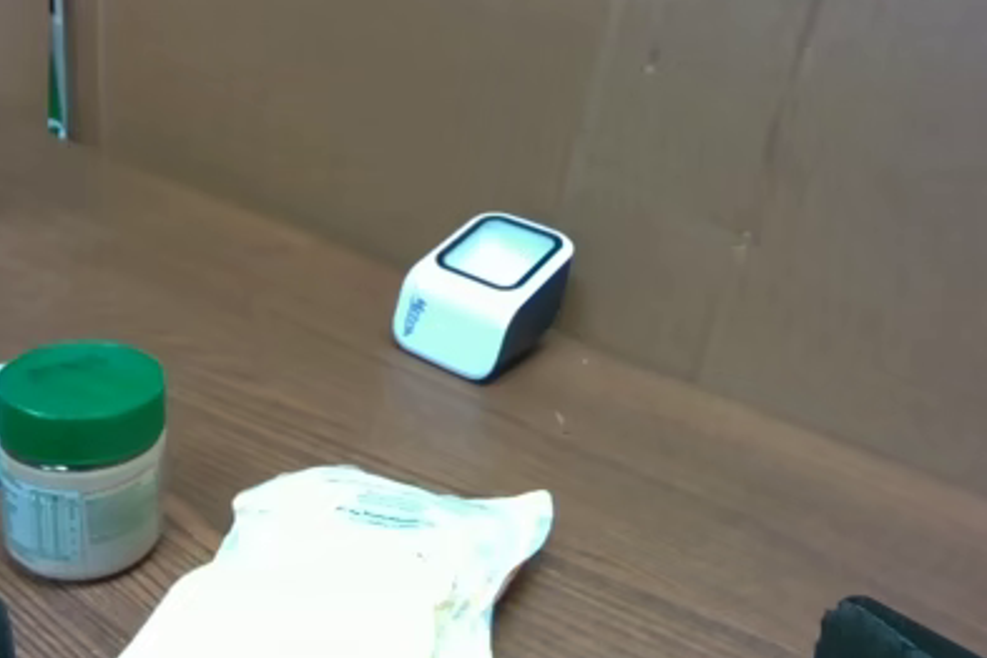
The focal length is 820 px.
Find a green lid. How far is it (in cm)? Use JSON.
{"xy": [79, 393], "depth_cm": 32.6}
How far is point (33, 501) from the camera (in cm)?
32.4
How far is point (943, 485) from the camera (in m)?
0.55
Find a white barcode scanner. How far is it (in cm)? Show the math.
Position in the image: (485, 285)
Opposite edges: (418, 263), (551, 322)
Apparent span = √((551 - 418)² + (322 - 263)²) = 145 px
Physical span ≈ 11.0 cm
Distance from the camera = focal length · physical span / apparent span = 820 · 11.0 / 145 = 62.2 cm
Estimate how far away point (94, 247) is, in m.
0.69
